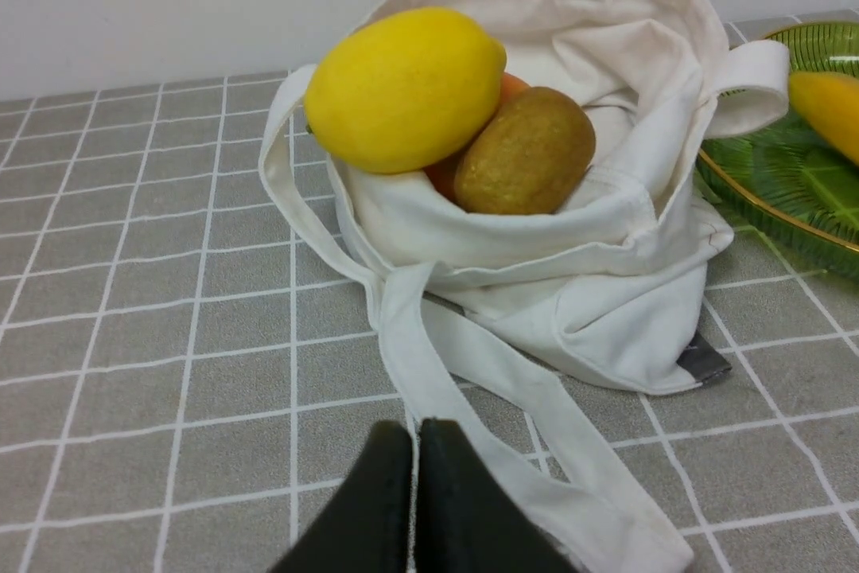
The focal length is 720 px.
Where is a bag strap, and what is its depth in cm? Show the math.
Position in the image: (755, 68)
Opposite edges: (746, 133), (749, 42)
Span in the image = sqrt((749 - 746)^2 + (133 - 42)^2) = 91 px
Physical span ≈ 3.9 cm
Distance = focal length * physical span / span in the image = 720 * 3.9 / 91 = 30.9 cm
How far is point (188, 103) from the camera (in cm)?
51.2
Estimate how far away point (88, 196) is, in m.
0.431
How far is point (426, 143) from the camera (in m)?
0.297
